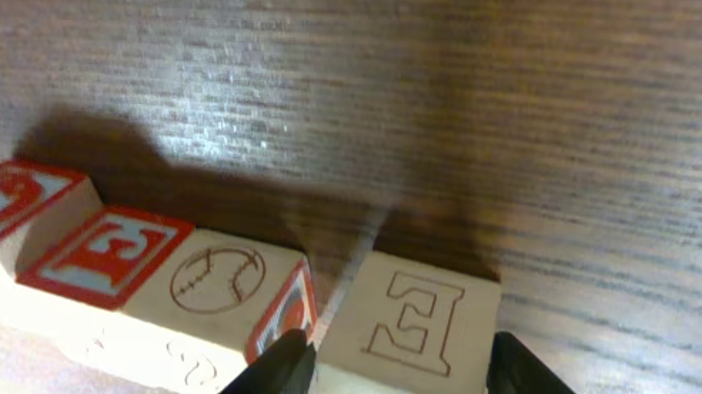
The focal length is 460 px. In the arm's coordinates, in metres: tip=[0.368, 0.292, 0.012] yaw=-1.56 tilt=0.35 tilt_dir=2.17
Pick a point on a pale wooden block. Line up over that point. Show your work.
Pale wooden block: at (408, 337)
Where the gripper would land: (395, 354)
Gap right in the image ≈ 0.004 m
Gap up in the image ≈ 0.011 m
Image right, in the arm's axes = (cos(yaw), sin(yaw)) = (cos(-1.56), sin(-1.56)) = (0.011, -1.000)
Image up, in the arm's axes = (-sin(yaw), cos(yaw)) = (1.000, 0.011)
Move = gap right * image right + gap up * image up = 0.004 * (0.011, -1.000) + 0.011 * (1.000, 0.011) = (0.011, -0.004) m
Target = tip + move = (0.368, 0.292) + (0.011, -0.004) = (0.379, 0.288) m
Length of the move = sqrt(0.011^2 + (-0.004)^2) = 0.012 m
Lined up before moving (within 0.02 m)? 0.012 < 0.02, so yes
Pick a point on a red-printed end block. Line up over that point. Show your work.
Red-printed end block: at (102, 263)
Where the gripper would land: (395, 354)
Gap right in the image ≈ -0.071 m
Gap up in the image ≈ 0.006 m
Image right, in the arm's axes = (cos(yaw), sin(yaw)) = (cos(-1.56), sin(-1.56)) = (0.011, -1.000)
Image up, in the arm's axes = (-sin(yaw), cos(yaw)) = (1.000, 0.011)
Move = gap right * image right + gap up * image up = -0.071 * (0.011, -1.000) + 0.006 * (1.000, 0.011) = (0.005, 0.071) m
Target = tip + move = (0.368, 0.292) + (0.005, 0.071) = (0.373, 0.363) m
Length of the move = sqrt(0.005^2 + 0.071^2) = 0.071 m
Lined up before moving (within 0.02 m)? 0.071 >= 0.02, so no
